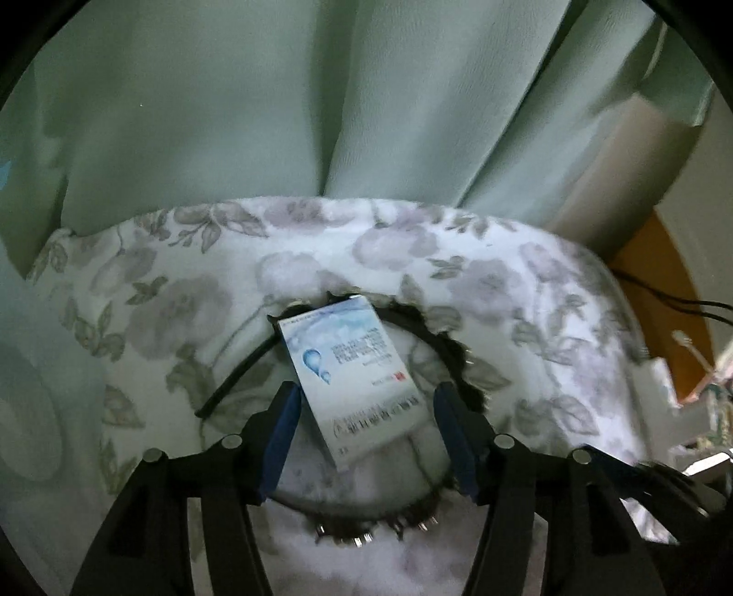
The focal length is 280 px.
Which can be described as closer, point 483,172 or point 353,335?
point 353,335

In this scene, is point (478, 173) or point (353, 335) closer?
point (353, 335)

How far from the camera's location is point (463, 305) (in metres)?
0.177

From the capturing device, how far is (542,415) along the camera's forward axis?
14.2cm

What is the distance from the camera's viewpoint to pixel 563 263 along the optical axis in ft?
0.743

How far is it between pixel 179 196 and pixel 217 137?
0.203 ft

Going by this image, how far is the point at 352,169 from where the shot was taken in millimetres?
172

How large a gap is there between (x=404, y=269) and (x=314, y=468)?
0.133 m

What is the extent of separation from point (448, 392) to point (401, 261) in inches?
4.26

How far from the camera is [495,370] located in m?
0.155

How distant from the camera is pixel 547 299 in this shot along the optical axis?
0.195m

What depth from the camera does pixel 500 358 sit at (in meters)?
0.159

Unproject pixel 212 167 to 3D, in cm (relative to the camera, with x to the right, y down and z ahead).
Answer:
(-10.8, -10.5, 15.8)

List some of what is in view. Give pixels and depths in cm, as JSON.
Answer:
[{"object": "black studded headband", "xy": [348, 527], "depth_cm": 10.2}, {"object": "floral blanket", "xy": [504, 284], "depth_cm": 19.4}]

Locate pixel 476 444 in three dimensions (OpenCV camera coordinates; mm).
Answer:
(35, 41, 77)

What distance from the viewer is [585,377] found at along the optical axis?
0.526ft

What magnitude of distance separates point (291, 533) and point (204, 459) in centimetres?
6.5

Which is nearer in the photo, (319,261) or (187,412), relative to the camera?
(187,412)
